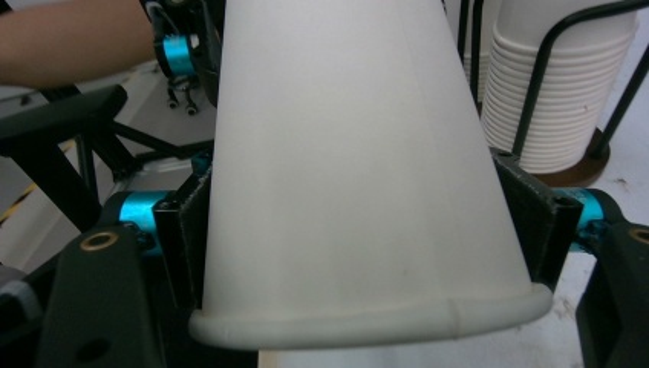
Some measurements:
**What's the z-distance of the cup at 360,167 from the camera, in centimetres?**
7 cm.

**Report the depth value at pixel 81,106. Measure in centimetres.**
42 cm.

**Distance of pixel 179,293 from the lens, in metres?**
0.08 m.

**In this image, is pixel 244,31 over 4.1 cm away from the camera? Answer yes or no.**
Yes.

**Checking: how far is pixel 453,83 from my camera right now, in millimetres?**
85 mm.

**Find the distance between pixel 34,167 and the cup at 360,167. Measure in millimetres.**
576 mm.

